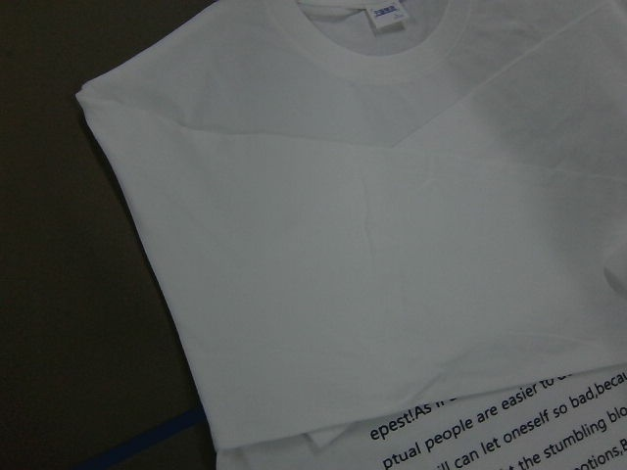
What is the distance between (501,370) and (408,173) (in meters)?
0.161

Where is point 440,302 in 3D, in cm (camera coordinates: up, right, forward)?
(-4.8, 9.3, 33.7)

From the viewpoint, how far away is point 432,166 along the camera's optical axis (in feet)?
1.175

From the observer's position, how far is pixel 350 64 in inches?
14.36

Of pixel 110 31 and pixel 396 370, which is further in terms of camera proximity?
pixel 110 31

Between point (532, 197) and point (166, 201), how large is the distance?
283 millimetres

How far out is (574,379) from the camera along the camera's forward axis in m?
0.341

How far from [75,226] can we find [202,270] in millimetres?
91

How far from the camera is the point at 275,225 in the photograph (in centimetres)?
33.2

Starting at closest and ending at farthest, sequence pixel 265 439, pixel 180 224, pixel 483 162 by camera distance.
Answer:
1. pixel 265 439
2. pixel 180 224
3. pixel 483 162

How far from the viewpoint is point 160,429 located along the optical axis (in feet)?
0.976

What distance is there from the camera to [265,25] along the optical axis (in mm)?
359

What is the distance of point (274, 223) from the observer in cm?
33.2

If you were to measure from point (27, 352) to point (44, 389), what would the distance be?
1.02 inches

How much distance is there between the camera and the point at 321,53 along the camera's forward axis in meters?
0.363

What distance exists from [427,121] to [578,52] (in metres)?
0.159

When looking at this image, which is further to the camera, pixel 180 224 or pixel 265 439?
pixel 180 224

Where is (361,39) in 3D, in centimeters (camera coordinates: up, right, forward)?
(16.1, 3.8, 37.0)

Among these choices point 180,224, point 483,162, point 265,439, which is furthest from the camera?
point 483,162

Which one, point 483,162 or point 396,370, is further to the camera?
point 483,162

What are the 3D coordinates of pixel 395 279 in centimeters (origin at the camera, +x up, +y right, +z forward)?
(-3.1, 6.0, 33.6)

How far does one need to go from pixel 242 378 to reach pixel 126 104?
0.214 meters

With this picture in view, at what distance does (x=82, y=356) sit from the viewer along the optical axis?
29.9 centimetres
